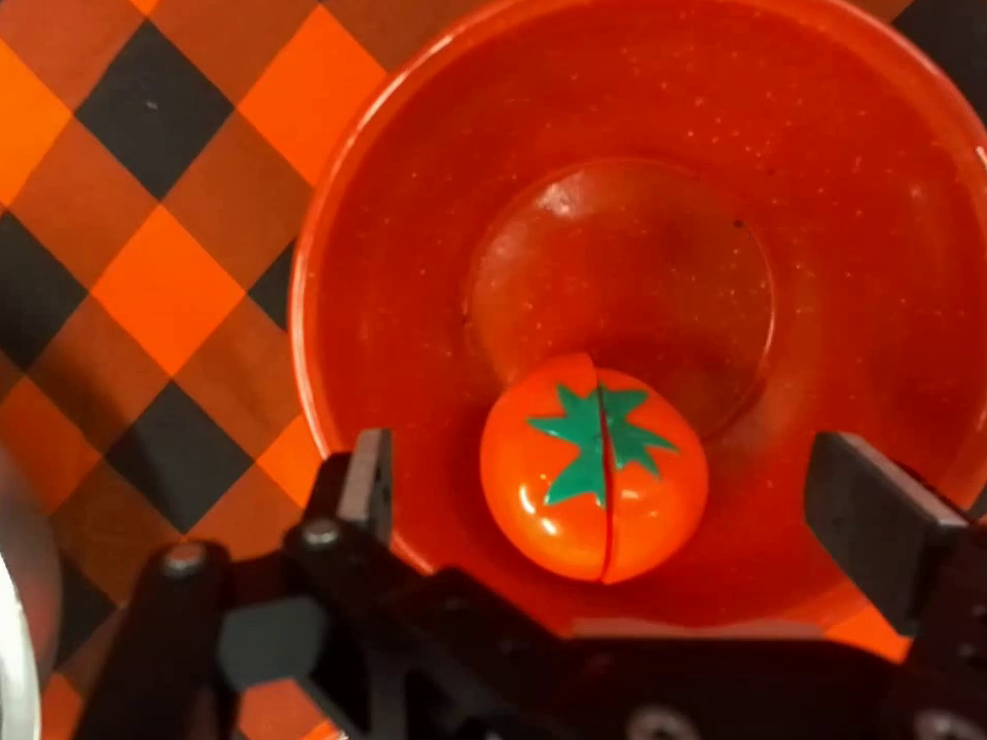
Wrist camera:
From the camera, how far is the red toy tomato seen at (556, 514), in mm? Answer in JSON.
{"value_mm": 187}
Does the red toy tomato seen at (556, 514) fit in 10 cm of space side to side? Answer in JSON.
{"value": true}
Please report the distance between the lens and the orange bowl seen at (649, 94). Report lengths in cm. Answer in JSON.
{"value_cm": 19.8}
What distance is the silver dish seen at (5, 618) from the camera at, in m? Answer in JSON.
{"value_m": 0.192}
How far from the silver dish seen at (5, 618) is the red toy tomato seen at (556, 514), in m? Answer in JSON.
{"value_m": 0.142}
